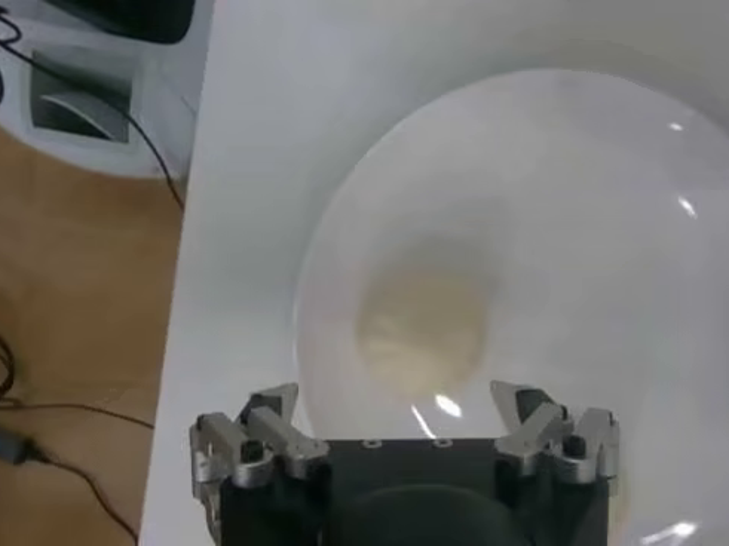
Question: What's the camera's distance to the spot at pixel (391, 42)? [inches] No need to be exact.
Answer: 12 inches

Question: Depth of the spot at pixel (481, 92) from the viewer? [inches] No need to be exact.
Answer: 12 inches

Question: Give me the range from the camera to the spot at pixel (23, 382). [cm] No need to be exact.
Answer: 113 centimeters

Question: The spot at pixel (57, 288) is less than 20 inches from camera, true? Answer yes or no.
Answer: no

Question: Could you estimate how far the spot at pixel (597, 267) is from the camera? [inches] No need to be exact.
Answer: 12 inches

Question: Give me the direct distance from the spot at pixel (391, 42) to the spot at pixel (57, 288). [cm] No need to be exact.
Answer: 109 centimeters

